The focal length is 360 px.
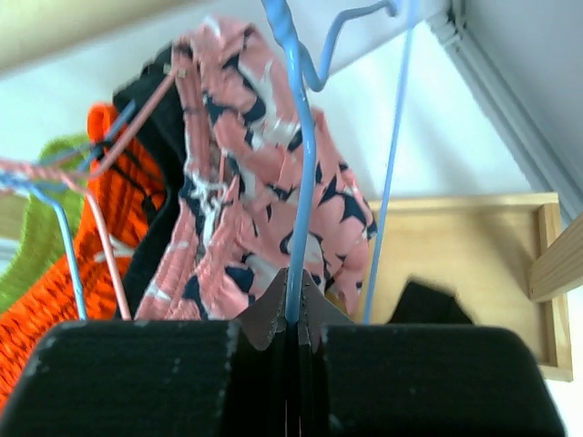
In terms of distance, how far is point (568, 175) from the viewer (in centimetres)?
53.7

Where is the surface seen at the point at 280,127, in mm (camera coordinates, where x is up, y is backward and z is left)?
(108, -380, 14)

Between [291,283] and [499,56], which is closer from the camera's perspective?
[291,283]

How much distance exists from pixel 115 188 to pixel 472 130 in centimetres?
54.3

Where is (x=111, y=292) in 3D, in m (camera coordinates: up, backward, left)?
(-0.058, -0.339, 0.171)

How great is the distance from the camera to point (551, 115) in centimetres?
53.4

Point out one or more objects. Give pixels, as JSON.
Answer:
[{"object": "bare blue hanger", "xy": [306, 191]}]

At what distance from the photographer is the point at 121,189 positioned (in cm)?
35.2

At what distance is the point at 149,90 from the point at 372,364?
11.63 inches

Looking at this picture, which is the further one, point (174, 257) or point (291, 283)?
point (174, 257)

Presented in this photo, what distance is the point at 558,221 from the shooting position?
47.2 cm

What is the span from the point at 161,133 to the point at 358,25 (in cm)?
51.1

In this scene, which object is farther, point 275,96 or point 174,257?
point 275,96

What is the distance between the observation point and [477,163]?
1.890 feet

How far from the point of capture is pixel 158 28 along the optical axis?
20.49 inches

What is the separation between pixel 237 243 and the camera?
0.988 feet

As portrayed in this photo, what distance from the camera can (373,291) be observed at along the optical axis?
58.7 cm

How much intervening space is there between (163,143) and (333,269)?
306 mm
